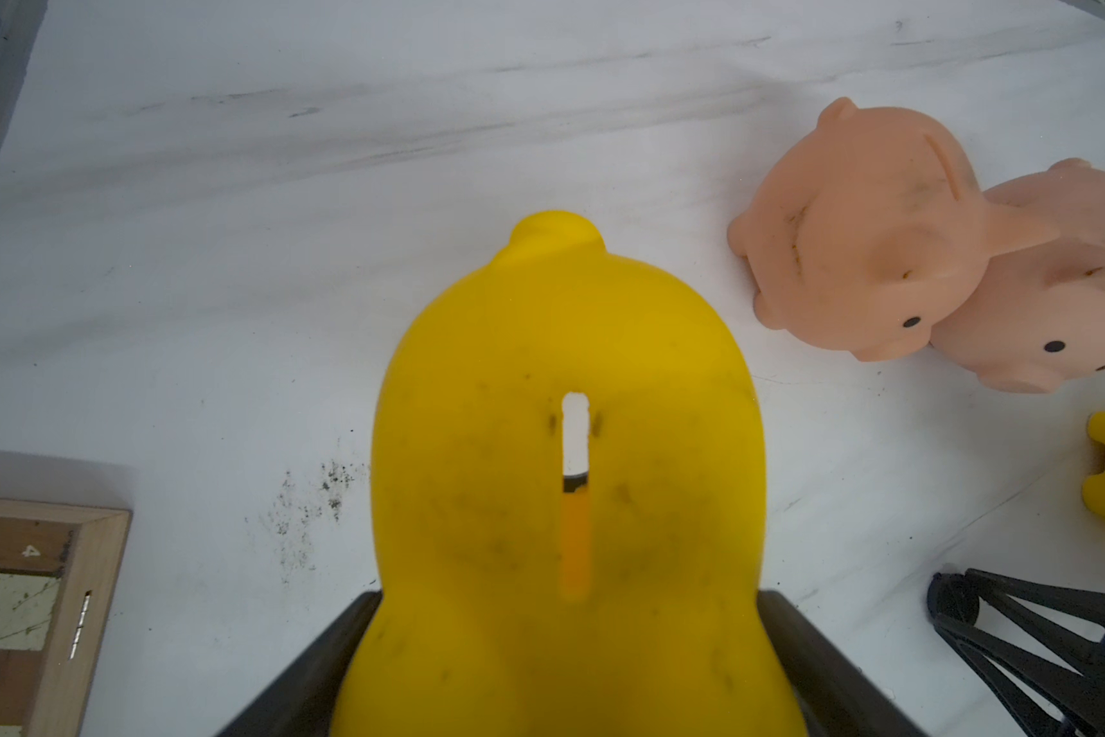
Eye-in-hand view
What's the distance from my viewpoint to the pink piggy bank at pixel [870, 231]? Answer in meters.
0.188 meters
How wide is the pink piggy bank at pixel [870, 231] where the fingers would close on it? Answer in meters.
0.105 meters
